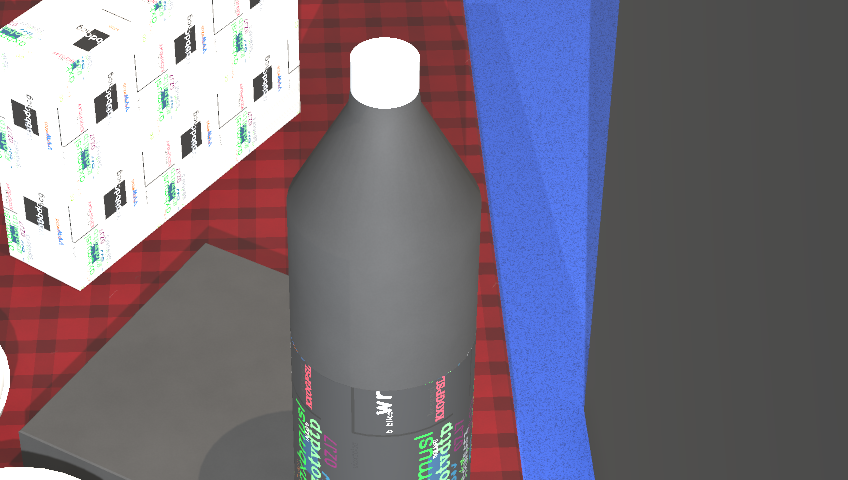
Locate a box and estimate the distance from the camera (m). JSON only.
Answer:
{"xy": [182, 385], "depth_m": 1.216}

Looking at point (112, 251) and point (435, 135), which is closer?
point (435, 135)

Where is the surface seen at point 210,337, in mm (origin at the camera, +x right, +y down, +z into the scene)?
(-118, 54, 1245)

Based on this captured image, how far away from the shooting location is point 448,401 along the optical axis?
1.06 meters

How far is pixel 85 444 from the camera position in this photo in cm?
118.1

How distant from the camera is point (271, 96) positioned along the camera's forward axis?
141.1 centimetres

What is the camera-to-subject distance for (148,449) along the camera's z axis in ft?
3.87

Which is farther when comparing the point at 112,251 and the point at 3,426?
the point at 112,251

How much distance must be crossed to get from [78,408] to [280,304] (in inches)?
5.25

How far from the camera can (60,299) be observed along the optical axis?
1310 millimetres

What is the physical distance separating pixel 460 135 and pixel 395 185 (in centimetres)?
46.0

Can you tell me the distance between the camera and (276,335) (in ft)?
4.09

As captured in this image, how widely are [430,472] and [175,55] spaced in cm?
34.5

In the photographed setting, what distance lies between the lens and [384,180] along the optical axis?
0.98 m

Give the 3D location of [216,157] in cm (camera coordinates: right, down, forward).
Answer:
(-12.7, -5.1, 138.4)

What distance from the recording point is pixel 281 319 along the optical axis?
4.123 ft

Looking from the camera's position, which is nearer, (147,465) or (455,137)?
(147,465)

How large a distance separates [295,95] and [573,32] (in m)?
1.18
